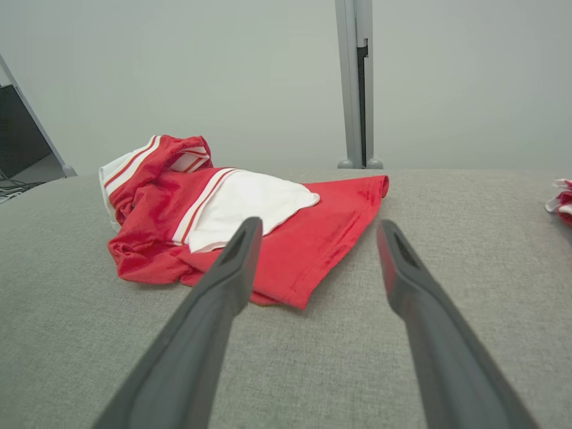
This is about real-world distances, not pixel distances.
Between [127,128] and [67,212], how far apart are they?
51.4 centimetres

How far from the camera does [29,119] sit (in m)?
1.98

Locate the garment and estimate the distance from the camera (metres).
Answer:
[292,248], 0.226 metres

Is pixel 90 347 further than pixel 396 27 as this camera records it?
No

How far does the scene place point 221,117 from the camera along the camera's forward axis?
745 mm

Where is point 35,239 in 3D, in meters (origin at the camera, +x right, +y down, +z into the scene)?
(-0.310, 0.031, 0.388)

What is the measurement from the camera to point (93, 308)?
0.861 feet

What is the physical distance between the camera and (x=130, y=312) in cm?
24.9

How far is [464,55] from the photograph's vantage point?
493 mm

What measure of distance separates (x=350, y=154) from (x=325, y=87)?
6.39 inches

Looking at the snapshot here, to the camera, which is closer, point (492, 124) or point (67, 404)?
point (67, 404)

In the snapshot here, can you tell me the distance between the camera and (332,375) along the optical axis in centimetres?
17.5

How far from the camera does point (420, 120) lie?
58.6cm

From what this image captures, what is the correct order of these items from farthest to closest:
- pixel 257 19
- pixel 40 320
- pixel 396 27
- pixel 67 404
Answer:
pixel 257 19
pixel 396 27
pixel 40 320
pixel 67 404

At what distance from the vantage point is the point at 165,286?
0.26 metres

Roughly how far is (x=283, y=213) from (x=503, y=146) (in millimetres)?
557

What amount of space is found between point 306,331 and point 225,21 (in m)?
0.65

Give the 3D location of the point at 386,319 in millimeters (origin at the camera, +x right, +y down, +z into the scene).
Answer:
(69, 72, 194)
